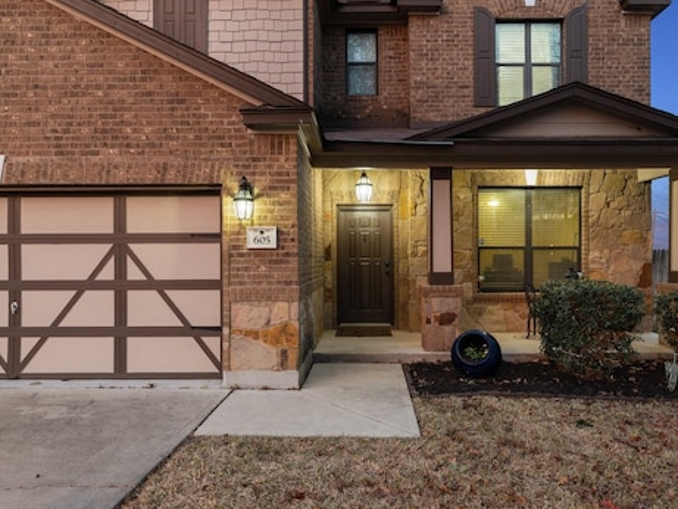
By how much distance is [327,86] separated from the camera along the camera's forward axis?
30.7ft

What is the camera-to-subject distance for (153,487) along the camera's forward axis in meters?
3.44

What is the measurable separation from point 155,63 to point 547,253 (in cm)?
745

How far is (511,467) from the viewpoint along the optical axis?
3.59 meters

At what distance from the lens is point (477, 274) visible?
29.0ft

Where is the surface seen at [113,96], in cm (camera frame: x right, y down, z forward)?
(-277, -195, 589)

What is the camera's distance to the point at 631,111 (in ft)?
22.4

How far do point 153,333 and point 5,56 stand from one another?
12.6 feet

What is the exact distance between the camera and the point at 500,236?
891 cm

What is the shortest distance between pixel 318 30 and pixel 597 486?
8524 millimetres

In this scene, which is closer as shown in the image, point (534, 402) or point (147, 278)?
point (534, 402)

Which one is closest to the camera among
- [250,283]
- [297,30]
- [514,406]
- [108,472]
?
[108,472]

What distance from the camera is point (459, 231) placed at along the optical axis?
8788mm

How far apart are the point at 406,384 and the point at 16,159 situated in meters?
5.67

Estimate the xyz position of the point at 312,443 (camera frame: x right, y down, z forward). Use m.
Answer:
(-0.23, 1.72, 4.16)

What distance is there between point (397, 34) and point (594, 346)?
7.05 metres

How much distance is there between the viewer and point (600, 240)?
28.4 ft

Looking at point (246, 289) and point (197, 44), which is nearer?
point (246, 289)

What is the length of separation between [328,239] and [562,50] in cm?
590

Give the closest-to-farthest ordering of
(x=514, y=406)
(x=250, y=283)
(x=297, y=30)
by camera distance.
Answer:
(x=514, y=406) < (x=250, y=283) < (x=297, y=30)

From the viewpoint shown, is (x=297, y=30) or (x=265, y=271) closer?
(x=265, y=271)

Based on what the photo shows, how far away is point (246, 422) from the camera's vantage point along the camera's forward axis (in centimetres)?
472

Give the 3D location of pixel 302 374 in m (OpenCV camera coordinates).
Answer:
(-0.48, 1.59, 6.10)
